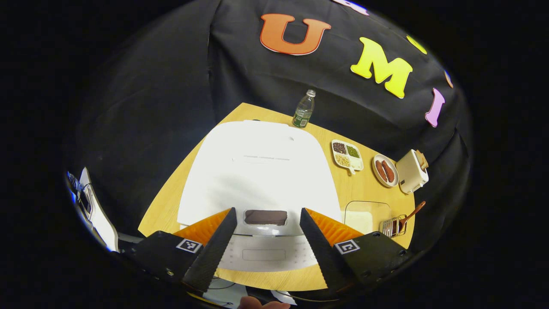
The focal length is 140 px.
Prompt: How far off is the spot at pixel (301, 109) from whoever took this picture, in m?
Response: 0.446 m

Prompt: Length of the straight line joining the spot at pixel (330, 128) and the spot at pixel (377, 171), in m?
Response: 0.368 m

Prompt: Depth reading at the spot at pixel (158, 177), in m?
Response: 0.608 m

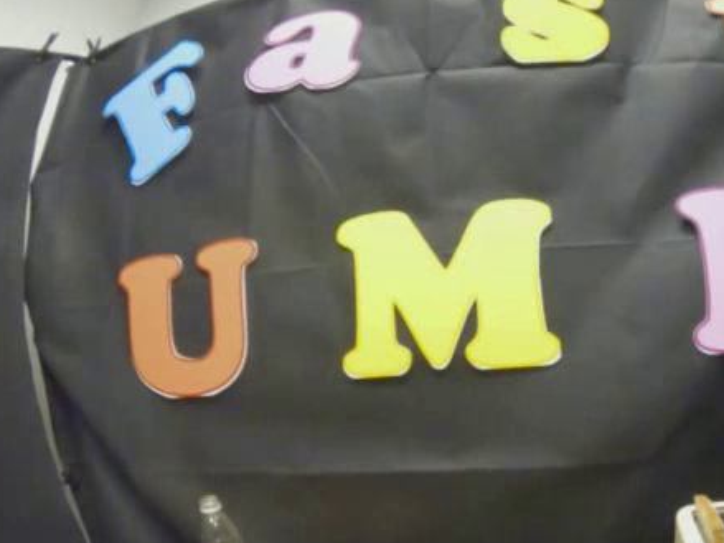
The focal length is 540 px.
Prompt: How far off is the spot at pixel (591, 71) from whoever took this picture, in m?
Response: 0.852 m

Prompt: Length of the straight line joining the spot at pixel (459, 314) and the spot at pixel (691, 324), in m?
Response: 0.371 m

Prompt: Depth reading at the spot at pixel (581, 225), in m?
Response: 0.802 m

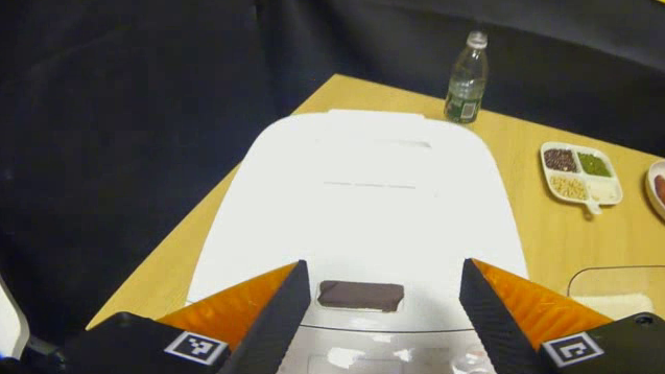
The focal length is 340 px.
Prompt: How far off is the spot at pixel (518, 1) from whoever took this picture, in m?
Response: 0.478 m

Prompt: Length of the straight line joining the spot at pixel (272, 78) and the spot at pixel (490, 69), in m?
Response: 0.566 m

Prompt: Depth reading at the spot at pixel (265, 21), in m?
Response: 0.722 m

